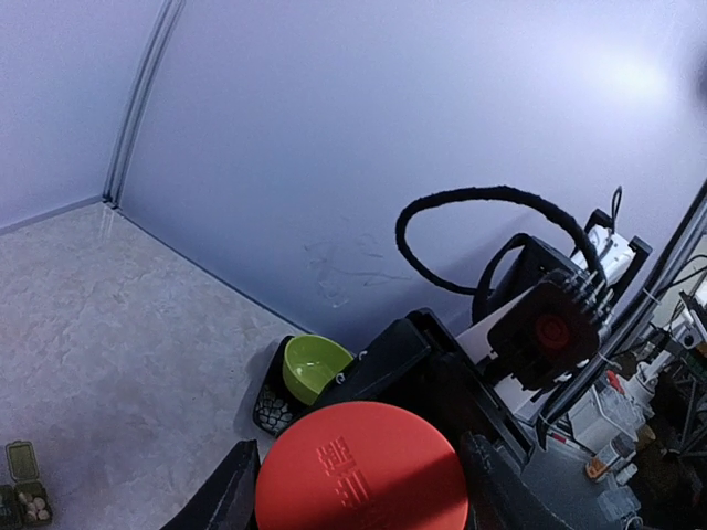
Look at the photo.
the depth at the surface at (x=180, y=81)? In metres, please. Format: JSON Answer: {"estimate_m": 0.632}
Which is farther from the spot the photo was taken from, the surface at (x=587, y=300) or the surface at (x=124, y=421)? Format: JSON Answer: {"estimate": "surface at (x=124, y=421)"}
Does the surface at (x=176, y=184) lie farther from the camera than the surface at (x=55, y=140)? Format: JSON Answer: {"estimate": true}
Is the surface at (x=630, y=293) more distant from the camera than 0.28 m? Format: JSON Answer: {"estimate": true}
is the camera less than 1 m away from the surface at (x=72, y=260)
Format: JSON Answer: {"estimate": true}
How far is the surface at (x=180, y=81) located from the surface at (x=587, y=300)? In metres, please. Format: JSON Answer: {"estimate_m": 0.748}
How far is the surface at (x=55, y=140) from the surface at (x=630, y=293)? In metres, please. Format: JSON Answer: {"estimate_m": 1.048}
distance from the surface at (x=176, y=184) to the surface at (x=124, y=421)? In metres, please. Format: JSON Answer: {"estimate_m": 0.494}
